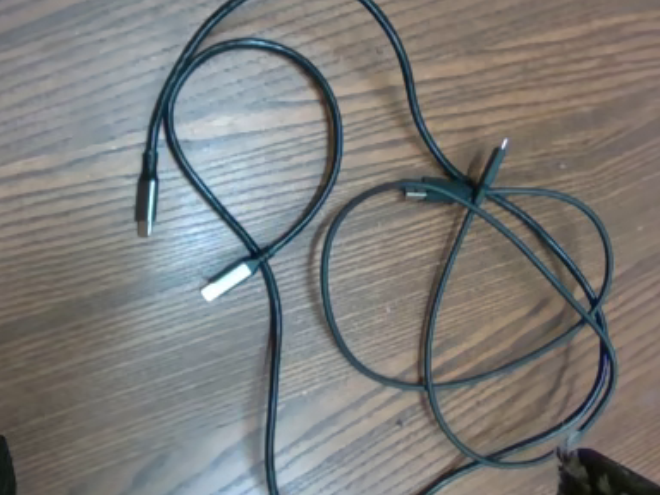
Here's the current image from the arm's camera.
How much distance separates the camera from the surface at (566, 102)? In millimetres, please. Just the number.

375

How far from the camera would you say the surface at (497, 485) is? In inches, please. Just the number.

14.1

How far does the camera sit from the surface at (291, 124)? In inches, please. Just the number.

12.3

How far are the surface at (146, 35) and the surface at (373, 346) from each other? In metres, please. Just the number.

0.210

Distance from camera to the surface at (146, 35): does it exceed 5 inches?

Yep

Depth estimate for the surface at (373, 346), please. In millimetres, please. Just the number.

329

